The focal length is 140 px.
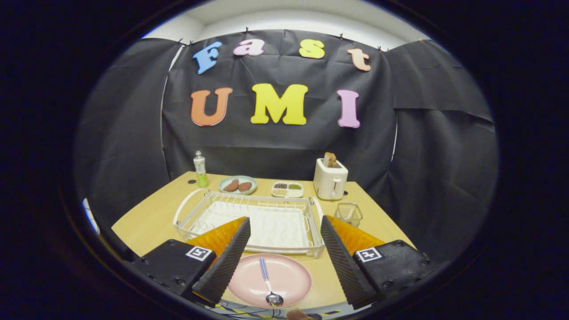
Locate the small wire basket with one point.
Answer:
(348,214)

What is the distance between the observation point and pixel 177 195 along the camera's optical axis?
0.519 metres

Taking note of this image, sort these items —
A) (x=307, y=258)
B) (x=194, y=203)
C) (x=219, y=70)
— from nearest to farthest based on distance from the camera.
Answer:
(x=307, y=258) < (x=194, y=203) < (x=219, y=70)

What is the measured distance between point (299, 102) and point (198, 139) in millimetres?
718

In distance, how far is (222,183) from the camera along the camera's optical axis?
69.7cm

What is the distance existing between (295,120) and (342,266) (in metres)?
0.866

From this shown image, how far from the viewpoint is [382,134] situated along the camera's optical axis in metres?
0.863

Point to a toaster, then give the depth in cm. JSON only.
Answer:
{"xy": [330, 179], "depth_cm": 60.5}

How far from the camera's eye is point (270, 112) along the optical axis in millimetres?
821

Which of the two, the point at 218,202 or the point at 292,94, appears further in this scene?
the point at 292,94

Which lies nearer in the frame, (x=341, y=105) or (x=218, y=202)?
(x=218, y=202)

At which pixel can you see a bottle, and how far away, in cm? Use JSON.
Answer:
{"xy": [200, 169], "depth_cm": 61.2}

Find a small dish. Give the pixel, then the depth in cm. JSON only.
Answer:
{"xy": [238, 185], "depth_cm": 69.5}

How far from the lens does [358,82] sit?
2.514 feet

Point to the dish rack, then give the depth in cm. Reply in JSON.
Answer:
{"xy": [273, 224], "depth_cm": 44.3}

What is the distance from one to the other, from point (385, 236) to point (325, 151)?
67.9cm

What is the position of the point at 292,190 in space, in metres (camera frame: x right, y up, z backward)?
(0.018, -0.150, -0.687)

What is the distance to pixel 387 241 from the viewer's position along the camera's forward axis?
31.1 centimetres

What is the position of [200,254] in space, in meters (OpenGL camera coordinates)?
(-0.055, -0.065, -0.057)

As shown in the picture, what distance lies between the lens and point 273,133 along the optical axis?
2.808ft

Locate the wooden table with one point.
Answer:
(146, 224)

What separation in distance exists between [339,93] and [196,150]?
104.9cm

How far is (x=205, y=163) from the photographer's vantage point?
33.81 inches
